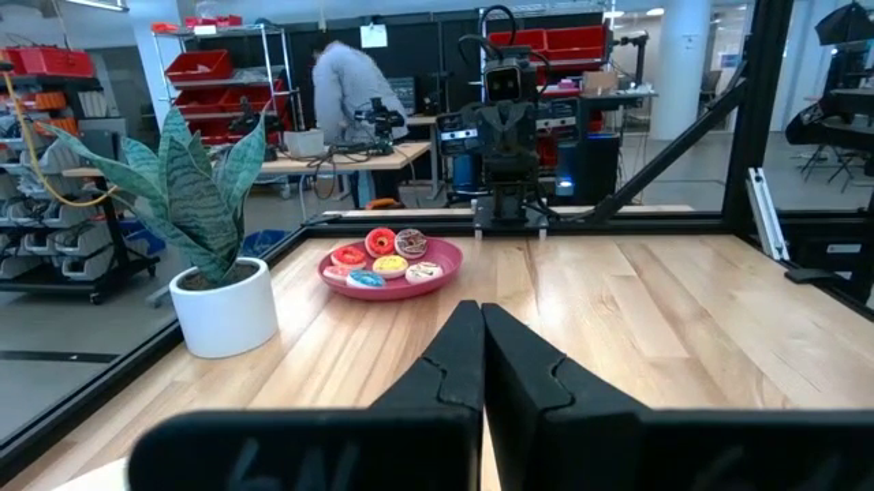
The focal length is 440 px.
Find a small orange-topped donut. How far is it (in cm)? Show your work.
Location: (347, 258)
Edge pixels: (331, 257), (365, 257)
Span in pixels = 365 - 331 = 34 px
Physical span ≈ 4.8 cm
Distance = focal length × physical span / span in pixels = 440 × 4.8 / 34 = 62.1 cm
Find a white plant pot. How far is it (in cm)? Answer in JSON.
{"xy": [228, 321], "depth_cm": 43.7}
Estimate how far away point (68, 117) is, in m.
2.29
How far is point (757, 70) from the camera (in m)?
0.62
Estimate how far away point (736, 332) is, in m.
0.44
